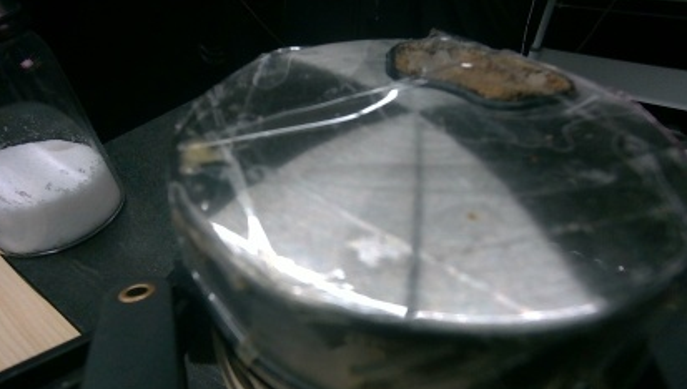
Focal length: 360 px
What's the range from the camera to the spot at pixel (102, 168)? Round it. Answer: About 20 cm
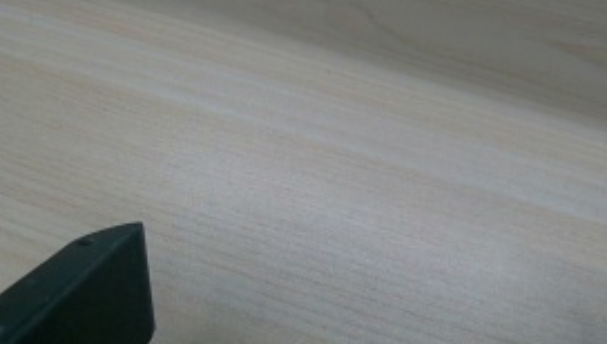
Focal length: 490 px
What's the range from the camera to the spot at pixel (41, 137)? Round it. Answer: About 19 cm
